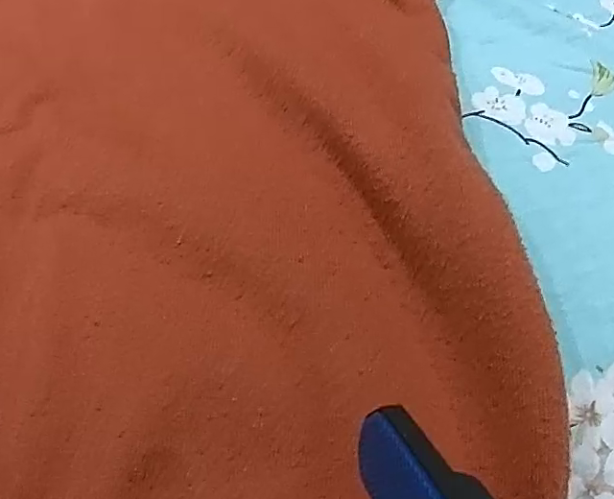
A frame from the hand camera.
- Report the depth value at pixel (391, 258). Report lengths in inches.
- 8.4 inches
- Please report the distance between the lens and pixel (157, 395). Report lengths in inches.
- 7.7 inches
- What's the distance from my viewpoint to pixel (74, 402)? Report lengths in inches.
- 7.9 inches
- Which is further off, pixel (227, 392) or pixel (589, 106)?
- Pixel (589, 106)
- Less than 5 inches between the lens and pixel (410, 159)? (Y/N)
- N
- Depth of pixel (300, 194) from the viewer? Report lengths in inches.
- 9.4 inches
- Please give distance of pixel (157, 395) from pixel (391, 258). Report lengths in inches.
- 3.8 inches
